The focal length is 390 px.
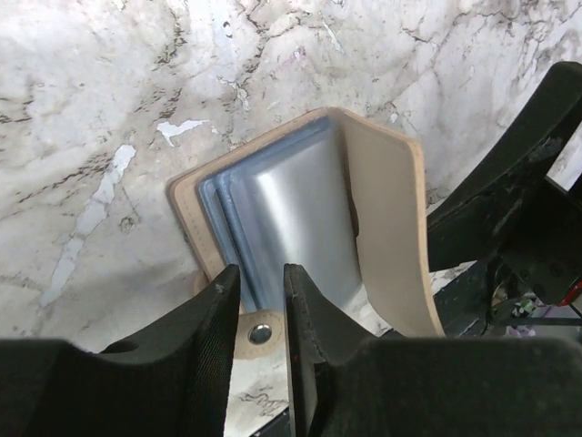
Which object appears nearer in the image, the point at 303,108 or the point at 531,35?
the point at 303,108

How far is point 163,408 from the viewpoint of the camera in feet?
0.172

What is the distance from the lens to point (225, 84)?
0.156 meters

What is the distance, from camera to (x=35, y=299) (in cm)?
13.2

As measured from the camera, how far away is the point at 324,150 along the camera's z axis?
0.584 ft

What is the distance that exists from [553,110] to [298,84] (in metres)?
0.109

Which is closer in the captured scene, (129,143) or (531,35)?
(129,143)

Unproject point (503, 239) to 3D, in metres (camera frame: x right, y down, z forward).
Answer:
(0.109, 0.011, 0.204)

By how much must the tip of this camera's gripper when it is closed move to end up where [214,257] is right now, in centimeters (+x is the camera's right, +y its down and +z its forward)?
(-2.2, -0.4, 2.0)

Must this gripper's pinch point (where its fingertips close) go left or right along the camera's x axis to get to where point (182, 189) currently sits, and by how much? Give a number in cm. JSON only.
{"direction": "left", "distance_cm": 3.1}

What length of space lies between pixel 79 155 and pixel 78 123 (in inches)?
0.41

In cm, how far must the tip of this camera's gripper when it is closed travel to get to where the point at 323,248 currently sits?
4.0

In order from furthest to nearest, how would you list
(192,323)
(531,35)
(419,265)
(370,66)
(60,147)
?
(531,35) → (370,66) → (419,265) → (60,147) → (192,323)

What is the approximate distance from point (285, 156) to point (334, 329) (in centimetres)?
9.9

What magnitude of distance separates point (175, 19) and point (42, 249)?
0.091 m

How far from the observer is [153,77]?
13.7 cm

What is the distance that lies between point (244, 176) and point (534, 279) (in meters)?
0.154

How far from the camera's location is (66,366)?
1.30 inches

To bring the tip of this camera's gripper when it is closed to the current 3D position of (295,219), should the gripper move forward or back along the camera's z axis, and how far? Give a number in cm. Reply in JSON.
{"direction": "forward", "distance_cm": 2.2}

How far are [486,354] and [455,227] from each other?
164mm

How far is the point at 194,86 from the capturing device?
0.147 meters

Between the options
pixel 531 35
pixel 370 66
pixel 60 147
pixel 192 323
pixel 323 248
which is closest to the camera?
pixel 192 323

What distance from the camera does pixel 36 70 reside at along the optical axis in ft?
0.380

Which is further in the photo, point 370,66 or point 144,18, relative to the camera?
point 370,66

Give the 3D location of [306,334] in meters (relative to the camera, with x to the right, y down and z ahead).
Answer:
(0.003, 0.024, 0.082)

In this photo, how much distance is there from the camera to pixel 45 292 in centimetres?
13.3

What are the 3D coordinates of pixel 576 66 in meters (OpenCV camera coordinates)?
(0.118, -0.063, 0.166)
